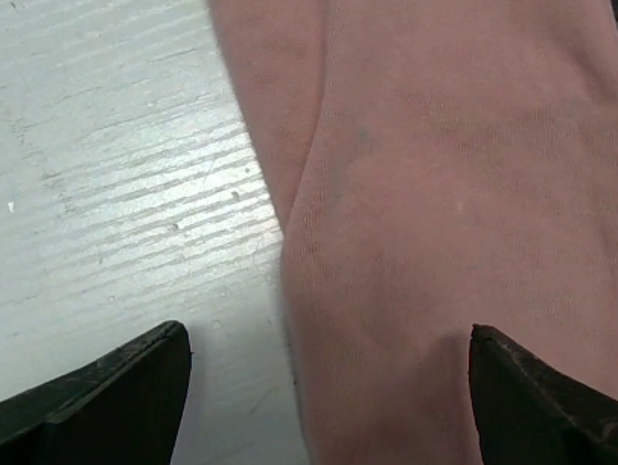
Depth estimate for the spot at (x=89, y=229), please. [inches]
Approximately 6.5 inches.
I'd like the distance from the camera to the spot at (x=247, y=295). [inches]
Approximately 6.6 inches.
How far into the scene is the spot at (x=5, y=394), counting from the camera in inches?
Somewhere near 6.3 inches.
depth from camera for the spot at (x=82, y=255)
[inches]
6.5 inches from the camera.
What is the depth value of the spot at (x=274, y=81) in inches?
6.5 inches, roughly.
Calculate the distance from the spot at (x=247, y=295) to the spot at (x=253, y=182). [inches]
About 1.2 inches apart.
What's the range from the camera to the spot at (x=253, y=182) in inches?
The depth is 6.7 inches.
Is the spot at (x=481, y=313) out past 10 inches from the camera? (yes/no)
No
